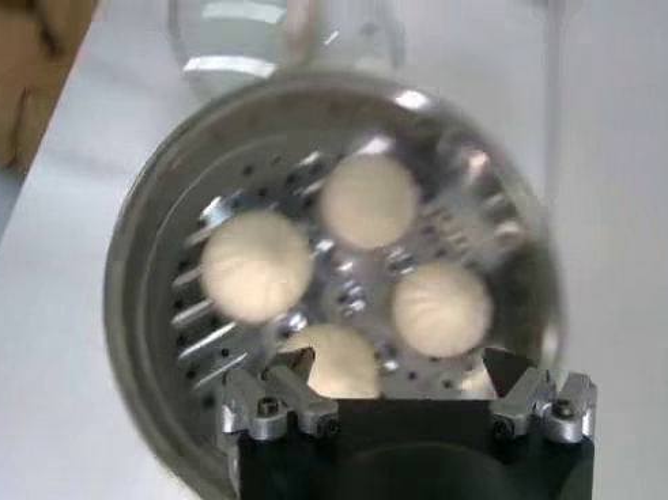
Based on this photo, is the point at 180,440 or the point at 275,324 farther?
the point at 275,324

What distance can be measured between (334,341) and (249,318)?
0.057 metres

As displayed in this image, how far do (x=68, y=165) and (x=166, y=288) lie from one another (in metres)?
0.238

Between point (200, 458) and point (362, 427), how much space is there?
6.66 inches

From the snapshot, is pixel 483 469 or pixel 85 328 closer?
pixel 483 469

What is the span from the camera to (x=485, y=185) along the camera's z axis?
34.1 cm

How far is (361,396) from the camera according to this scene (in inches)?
11.08

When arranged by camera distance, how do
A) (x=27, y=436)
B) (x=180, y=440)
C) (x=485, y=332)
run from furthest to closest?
(x=27, y=436) → (x=485, y=332) → (x=180, y=440)

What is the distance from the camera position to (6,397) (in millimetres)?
410

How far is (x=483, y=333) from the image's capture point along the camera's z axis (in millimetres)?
323

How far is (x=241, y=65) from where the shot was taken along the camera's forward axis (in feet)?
1.747

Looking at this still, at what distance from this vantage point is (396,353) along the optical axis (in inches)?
13.35

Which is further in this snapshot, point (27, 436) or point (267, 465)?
point (27, 436)

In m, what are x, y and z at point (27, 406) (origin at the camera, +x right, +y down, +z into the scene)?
(-0.263, 0.136, 0.411)

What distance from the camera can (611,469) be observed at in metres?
0.410

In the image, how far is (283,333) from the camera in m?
0.326

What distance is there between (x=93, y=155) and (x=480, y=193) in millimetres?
385

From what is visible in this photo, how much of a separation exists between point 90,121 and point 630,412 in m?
0.616

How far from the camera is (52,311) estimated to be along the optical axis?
1.419 ft

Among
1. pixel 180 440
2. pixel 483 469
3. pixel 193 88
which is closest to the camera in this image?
pixel 483 469

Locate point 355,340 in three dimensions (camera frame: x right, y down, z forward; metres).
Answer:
(0.015, 0.061, 0.301)

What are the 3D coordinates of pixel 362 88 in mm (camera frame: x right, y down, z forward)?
(21, -115, 319)

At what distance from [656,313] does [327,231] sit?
0.334m
